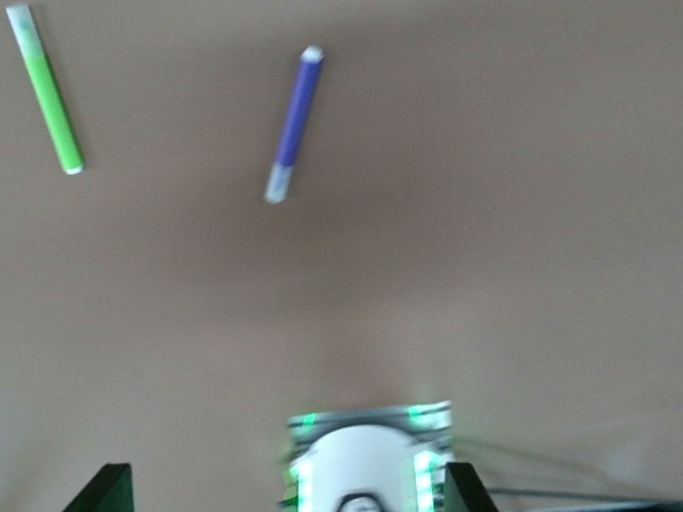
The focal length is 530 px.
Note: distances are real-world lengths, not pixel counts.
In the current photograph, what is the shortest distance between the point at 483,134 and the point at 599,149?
0.10 m

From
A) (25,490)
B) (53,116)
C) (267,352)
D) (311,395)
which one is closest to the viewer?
(53,116)

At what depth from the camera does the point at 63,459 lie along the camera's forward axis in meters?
0.70

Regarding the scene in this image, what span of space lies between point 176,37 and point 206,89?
0.141 ft

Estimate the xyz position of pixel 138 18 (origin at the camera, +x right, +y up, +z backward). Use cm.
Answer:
(-15.3, 17.8, -39.5)

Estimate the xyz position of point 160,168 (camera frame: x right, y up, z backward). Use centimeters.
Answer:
(-16.0, 7.7, -46.4)

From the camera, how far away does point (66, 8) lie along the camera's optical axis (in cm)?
39.0

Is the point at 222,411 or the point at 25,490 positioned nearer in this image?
the point at 222,411

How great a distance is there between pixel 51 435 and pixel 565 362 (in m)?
0.65

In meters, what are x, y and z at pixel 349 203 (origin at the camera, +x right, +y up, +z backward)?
(0.007, 0.047, -0.484)

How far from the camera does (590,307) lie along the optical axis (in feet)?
1.81

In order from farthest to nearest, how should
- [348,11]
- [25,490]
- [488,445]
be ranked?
[25,490] > [488,445] > [348,11]

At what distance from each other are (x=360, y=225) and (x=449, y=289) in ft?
0.39

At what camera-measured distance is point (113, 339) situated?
1.894 ft

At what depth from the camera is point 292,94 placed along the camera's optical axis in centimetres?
42.8

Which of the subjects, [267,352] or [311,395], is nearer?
[267,352]

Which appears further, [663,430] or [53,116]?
[663,430]

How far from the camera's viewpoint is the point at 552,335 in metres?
0.57

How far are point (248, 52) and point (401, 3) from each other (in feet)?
0.39

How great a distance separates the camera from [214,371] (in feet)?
1.99

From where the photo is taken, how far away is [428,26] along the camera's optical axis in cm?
40.1

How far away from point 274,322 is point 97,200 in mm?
213

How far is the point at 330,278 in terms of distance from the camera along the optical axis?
531 millimetres
